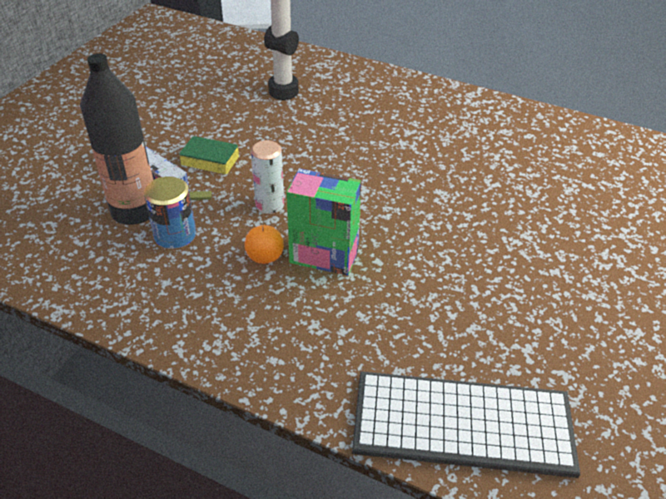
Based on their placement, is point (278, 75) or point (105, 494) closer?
point (105, 494)

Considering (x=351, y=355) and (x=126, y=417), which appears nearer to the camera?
(x=126, y=417)

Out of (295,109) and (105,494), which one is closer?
(105,494)

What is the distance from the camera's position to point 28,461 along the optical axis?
886 millimetres

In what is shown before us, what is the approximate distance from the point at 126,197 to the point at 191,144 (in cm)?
22.5

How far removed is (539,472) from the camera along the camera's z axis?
0.920 m

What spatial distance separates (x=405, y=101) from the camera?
1568 millimetres

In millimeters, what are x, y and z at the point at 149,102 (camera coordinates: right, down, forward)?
(-411, -329, 1554)

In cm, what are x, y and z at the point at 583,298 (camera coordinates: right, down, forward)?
(41.6, 8.1, 115.0)

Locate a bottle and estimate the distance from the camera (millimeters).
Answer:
(116, 142), 1140 millimeters

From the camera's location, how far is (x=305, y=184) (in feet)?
3.615

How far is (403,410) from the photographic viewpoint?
976 mm

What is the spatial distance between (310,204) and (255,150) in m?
0.183

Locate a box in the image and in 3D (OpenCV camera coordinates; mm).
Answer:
(323,221), at (-15, -45, 1109)

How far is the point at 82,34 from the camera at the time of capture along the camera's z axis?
5.652ft

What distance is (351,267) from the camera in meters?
1.193

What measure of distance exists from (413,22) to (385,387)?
3.042m

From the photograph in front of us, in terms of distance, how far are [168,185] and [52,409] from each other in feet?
1.749

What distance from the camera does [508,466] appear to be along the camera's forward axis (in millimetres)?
918
